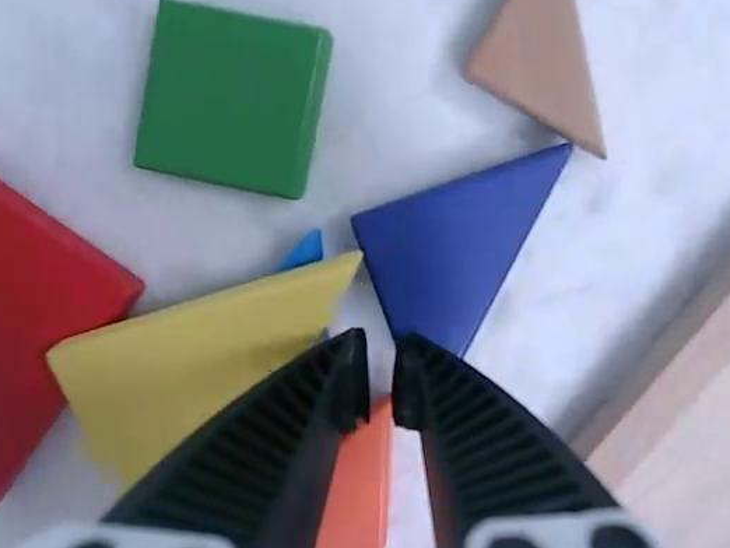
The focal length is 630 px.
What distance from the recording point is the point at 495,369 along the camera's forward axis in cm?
13.6

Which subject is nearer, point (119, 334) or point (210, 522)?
point (210, 522)

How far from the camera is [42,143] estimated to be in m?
0.136

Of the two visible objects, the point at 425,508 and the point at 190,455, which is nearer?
the point at 190,455

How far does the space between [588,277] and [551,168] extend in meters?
0.025

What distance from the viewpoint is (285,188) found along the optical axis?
0.126 meters

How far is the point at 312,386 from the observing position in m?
0.110

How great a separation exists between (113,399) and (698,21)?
0.138m

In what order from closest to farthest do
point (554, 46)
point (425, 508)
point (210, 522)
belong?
point (210, 522) < point (554, 46) < point (425, 508)

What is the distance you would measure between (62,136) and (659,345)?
133mm

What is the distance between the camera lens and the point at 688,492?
0.448 ft

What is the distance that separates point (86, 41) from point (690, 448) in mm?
154

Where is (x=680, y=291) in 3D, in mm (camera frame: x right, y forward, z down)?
(66, 130, 4)

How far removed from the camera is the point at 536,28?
11.8cm

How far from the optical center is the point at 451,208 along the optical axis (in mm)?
125

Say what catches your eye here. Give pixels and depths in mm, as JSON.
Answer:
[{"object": "blue triangle", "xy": [453, 246], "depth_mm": 127}, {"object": "green square", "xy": [232, 95], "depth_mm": 125}, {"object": "yellow triangle", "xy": [189, 359], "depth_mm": 127}, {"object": "tan triangle", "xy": [540, 51], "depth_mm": 119}]

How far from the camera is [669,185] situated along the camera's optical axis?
127 millimetres

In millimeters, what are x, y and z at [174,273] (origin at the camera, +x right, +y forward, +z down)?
(-41, 139, 0)
